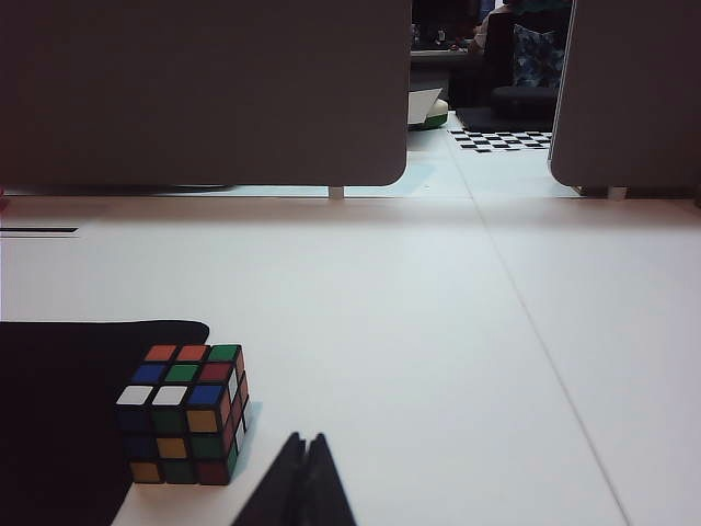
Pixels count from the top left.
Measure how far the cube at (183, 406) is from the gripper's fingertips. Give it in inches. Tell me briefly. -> The cube at (183, 406) sits 7.5 in from the gripper's fingertips.
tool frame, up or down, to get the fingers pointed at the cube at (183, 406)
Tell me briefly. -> It's down.
